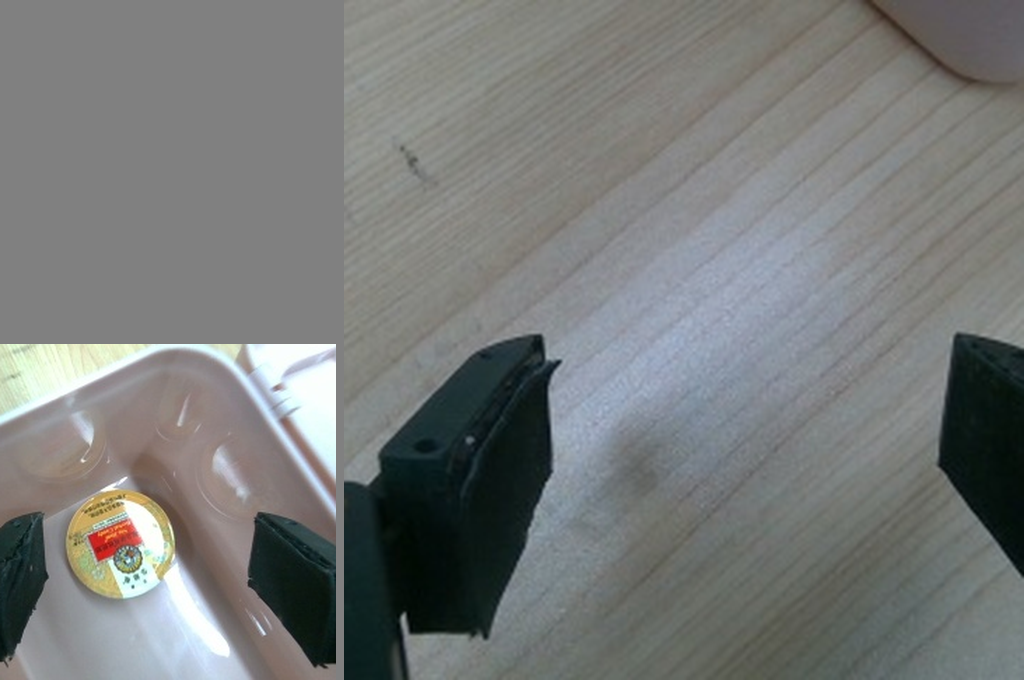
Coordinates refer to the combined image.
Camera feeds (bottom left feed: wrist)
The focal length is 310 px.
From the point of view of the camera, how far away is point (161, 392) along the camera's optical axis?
0.13m

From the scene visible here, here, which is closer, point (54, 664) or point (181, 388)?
point (181, 388)

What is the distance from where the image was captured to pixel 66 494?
18.6cm

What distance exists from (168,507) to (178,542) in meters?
0.03

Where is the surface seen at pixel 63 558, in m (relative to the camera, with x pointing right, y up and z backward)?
(-0.073, -0.033, -0.204)

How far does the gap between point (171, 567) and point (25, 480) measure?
0.12 meters

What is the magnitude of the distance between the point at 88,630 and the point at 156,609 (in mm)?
48

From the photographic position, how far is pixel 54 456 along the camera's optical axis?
133 millimetres

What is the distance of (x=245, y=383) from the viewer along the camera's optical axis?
113 millimetres

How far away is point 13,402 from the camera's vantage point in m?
0.22

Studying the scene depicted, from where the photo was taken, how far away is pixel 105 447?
0.16 metres

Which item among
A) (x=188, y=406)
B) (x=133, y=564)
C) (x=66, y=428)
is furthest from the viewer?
(x=133, y=564)

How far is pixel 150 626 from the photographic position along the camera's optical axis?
0.21 metres

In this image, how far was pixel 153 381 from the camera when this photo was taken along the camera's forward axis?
123 millimetres

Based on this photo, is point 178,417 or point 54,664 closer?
point 178,417

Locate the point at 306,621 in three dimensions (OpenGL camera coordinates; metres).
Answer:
(0.033, -0.027, -0.079)

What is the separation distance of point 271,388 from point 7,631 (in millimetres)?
111
